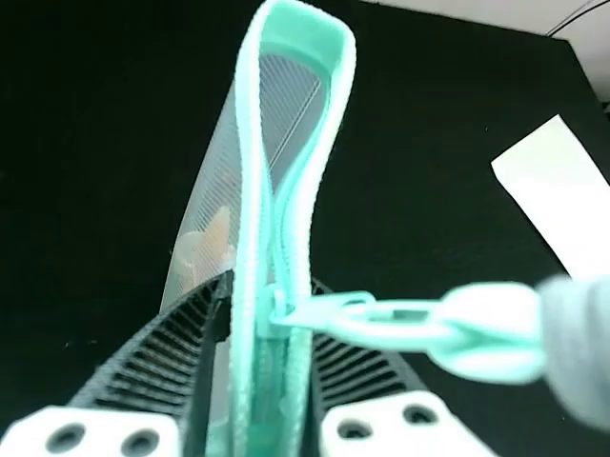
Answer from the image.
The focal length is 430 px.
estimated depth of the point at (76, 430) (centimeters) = 7.3
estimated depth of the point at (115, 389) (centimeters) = 8.5
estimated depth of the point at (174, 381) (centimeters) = 8.9
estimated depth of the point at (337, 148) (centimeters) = 38.3
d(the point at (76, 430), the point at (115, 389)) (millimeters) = 12
